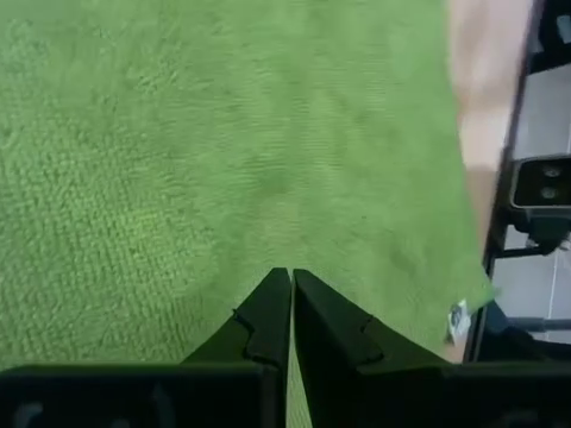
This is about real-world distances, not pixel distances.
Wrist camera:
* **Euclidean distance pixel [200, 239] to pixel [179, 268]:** 0.011 m
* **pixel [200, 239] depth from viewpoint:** 0.112 m
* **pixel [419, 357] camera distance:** 0.061 m
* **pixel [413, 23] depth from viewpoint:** 0.212 m
